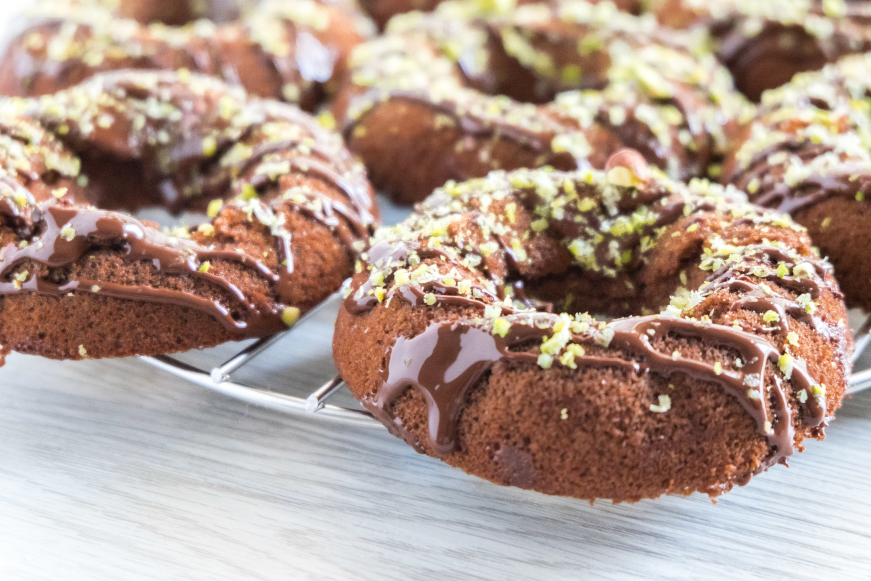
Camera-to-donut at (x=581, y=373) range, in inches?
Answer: 6.5 inches
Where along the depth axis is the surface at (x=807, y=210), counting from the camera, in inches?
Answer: 8.5 inches
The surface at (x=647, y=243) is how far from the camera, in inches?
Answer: 8.2 inches
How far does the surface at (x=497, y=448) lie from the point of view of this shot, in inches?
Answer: 6.6 inches
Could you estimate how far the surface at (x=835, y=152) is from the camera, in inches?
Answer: 8.9 inches
